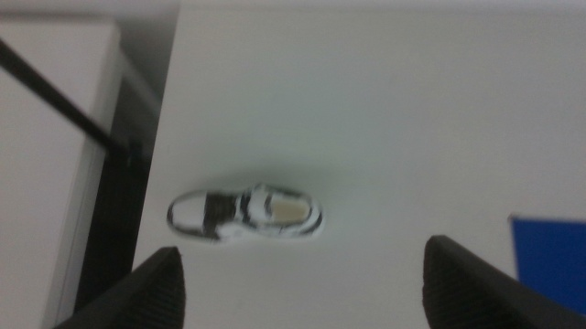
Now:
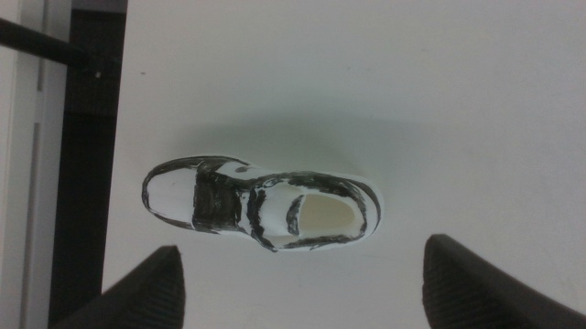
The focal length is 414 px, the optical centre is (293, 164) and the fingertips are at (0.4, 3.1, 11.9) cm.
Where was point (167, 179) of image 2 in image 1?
[185, 203]
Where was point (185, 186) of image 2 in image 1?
[197, 206]
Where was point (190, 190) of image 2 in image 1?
[201, 207]
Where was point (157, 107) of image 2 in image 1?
[177, 167]
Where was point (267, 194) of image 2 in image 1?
[252, 195]
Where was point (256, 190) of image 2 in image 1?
[245, 194]
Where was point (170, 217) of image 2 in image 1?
[187, 227]
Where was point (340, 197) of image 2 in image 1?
[295, 199]
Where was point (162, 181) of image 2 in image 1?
[182, 204]
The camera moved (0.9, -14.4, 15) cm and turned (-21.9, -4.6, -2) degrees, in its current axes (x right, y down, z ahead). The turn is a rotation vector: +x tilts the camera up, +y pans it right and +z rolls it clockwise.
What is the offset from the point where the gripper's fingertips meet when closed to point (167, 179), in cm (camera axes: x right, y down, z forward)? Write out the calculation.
In image 1: (185, 203)
Lens distortion: small
With the camera's turn undone = (185, 203) rotated by (21.9, 4.6, 2) degrees = (218, 39)
Disparity in y = 39 - 179 = -140 px
Pixels from centre = 39 - 164 = -125 px
Depth = (focal length × move down - pixels from centre × move ahead) / disparity = (414 × (-14.4) - (-125) × 15) / (-140) = (-5961.6 - (-1875)) / (-140) = -4086.6 / (-140) = 29.2 cm
Right of the camera = (x - centre x) × depth / focal length = (167 - 293) × 29.2 / 414 = -8.9 cm
Down from the camera = (y - centre y) × depth / focal length = (179 - 164) × 29.2 / 414 = 1.1 cm
Offset = (right, down, depth) - fingertips = (-8.9, 1.1, 29.2) - (0.4, 3.1, 11.9) = (-9.3, -2.0, 17.3) cm
Would the fingertips close on that exact spot? no
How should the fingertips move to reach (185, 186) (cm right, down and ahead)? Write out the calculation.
In image 1: (197, 206)
Lens distortion: small
With the camera's turn undone = (197, 206) rotated by (21.9, 4.6, 2) degrees = (230, 42)
Disparity in y = 42 - 186 = -144 px
Pixels from centre = 42 - 164 = -122 px
Depth = (focal length × move down - pixels from centre × move ahead) / disparity = (414 × (-14.4) - (-122) × 15) / (-144) = (-5961.6 - (-1830)) / (-144) = -4131.6 / (-144) = 28.7 cm
Right of the camera = (x - centre x) × depth / focal length = (185 - 293) × 28.7 / 414 = -7.5 cm
Down from the camera = (y - centre y) × depth / focal length = (186 - 164) × 28.7 / 414 = 1.5 cm
Offset = (right, down, depth) - fingertips = (-7.5, 1.5, 28.7) - (0.4, 3.1, 11.9) = (-7.9, -1.6, 16.8) cm
Would the fingertips close on that exact spot? no
